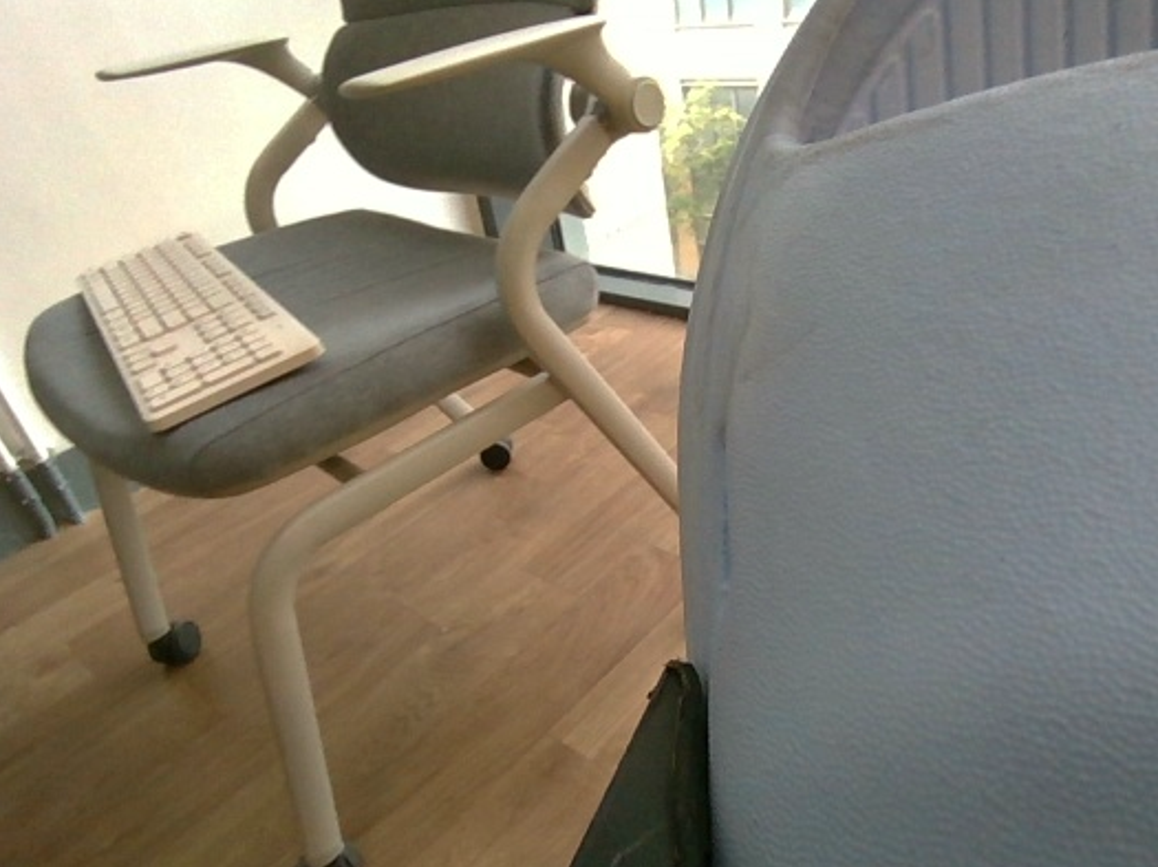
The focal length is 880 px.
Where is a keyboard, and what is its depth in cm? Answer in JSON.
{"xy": [195, 327], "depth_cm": 67.7}
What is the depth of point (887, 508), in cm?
6.9
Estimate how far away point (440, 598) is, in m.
1.049
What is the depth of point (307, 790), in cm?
69.3
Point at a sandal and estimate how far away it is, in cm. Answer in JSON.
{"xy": [1031, 537], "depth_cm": 6.3}
